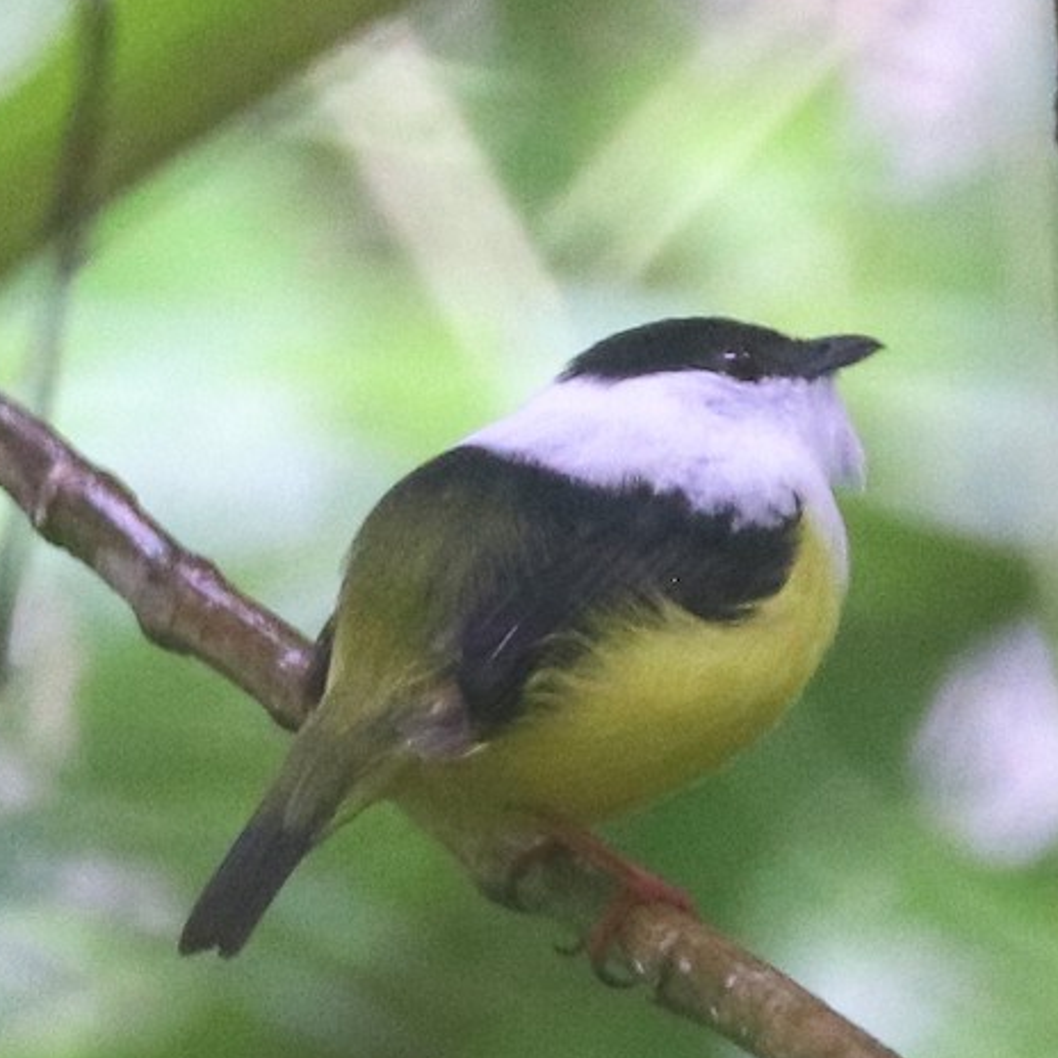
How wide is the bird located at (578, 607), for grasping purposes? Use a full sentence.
The real-world width of the bird located at (578, 607) is close to 4.6 cm.
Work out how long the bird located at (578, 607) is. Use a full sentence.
The estimated length of the bird located at (578, 607) is 10.3 cm.
